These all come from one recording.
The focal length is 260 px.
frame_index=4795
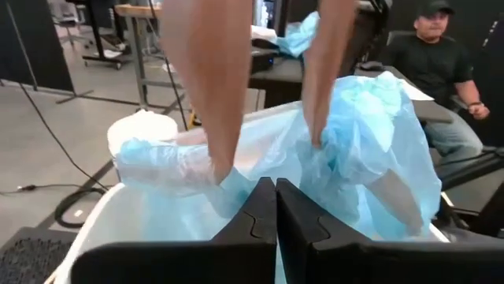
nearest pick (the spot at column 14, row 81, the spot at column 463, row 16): The spot at column 463, row 16.
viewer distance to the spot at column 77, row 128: 2.29 m.
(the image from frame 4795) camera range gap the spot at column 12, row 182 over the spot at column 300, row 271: 1.62 m.
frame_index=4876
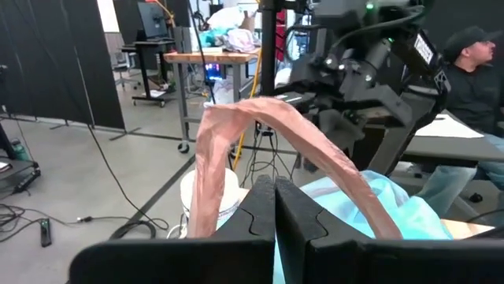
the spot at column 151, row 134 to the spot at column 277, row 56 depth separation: 2.22 m.
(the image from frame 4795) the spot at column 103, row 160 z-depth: 1.92 m.
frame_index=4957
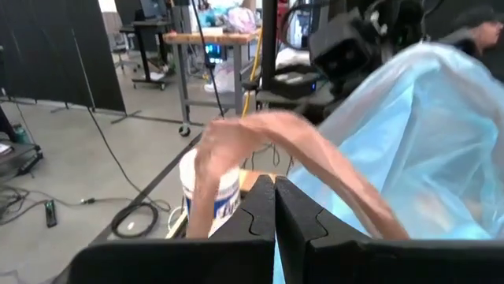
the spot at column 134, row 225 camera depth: 1.64 m.
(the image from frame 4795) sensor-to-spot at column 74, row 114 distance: 2.50 m.
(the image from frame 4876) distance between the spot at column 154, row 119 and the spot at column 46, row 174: 1.44 m.
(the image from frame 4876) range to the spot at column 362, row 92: 0.28 m.
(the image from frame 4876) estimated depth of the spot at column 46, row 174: 2.36 m.
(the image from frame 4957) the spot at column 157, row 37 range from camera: 3.74 m.
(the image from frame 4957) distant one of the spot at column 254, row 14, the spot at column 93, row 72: The spot at column 93, row 72.
